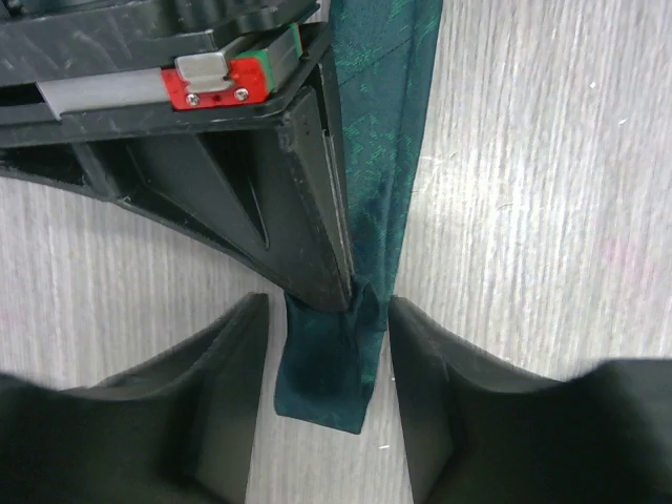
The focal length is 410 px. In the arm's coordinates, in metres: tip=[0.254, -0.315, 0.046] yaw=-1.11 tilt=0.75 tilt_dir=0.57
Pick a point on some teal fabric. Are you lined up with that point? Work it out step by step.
Teal fabric: pixel (383, 37)
Spot straight below the gripper: (327, 304)
Offset right in the picture ~ 0.019 m
Offset up in the picture ~ 0.098 m
Picture right, in the arm's axes = (cos(yaw), sin(yaw)) = (cos(-1.11), sin(-1.11)) = (0.445, -0.896)
Picture up, in the arm's axes = (-sin(yaw), cos(yaw)) = (0.896, 0.445)
Move = offset right * picture right + offset up * picture up = 0.019 * (0.445, -0.896) + 0.098 * (0.896, 0.445) = (0.096, 0.027) m
New position = tip + move = (0.254, -0.315) + (0.096, 0.027) = (0.350, -0.288) m
Distance to move = sqrt(0.096**2 + 0.027**2) = 0.100 m
Lined up (within 0.02 m)? 0.100 >= 0.02, so no
